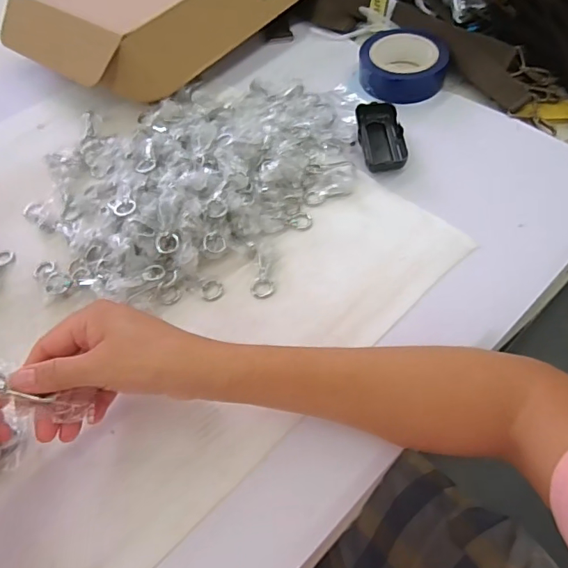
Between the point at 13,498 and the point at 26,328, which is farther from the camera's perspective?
the point at 26,328

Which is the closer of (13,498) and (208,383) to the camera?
(208,383)

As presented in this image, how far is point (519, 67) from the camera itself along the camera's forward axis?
0.58 metres

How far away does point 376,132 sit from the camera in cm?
58.6

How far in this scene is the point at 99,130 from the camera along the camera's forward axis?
639 millimetres

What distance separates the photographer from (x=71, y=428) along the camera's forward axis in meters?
0.38

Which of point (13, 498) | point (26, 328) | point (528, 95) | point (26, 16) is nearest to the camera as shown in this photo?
point (13, 498)

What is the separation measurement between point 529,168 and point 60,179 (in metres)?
0.55

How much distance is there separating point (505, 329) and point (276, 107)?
0.38 meters

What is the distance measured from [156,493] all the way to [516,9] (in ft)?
2.34

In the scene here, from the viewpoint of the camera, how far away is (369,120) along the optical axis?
1.921 feet

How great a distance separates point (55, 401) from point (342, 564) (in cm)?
38.2

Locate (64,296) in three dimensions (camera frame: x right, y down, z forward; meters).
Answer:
(-0.222, 0.013, 0.505)

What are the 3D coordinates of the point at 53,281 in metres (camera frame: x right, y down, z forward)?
(-0.230, -0.003, 0.497)

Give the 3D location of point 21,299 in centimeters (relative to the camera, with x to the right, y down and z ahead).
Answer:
(-26.8, 1.6, 51.4)

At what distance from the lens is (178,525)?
37.1 cm

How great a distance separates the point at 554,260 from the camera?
1.467ft

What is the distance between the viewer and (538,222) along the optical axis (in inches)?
18.92

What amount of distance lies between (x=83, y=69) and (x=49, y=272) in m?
0.35

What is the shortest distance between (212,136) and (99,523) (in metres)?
0.40

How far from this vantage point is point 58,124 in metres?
0.65

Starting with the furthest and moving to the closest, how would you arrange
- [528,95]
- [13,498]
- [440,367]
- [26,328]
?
[528,95] > [26,328] > [13,498] > [440,367]
